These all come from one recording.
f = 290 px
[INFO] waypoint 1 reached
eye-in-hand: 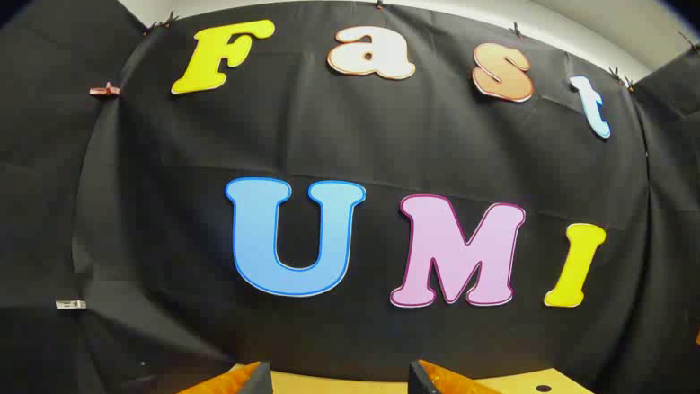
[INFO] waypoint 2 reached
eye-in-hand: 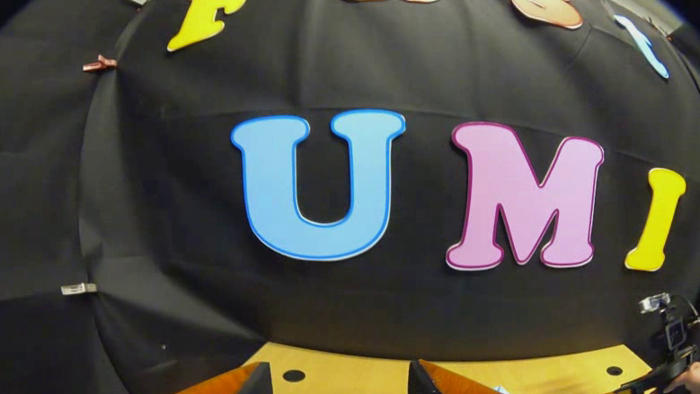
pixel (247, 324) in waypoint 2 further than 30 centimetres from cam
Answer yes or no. Yes.
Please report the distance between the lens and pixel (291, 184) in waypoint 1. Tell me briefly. Roughly 67.4 centimetres from the viewpoint.
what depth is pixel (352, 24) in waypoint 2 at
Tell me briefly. 52.1 centimetres or so.
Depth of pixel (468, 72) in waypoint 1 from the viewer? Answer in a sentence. I'd say 76.1 centimetres.
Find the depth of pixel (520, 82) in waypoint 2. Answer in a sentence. Pixel (520, 82) in waypoint 2 sits about 47.1 centimetres away.
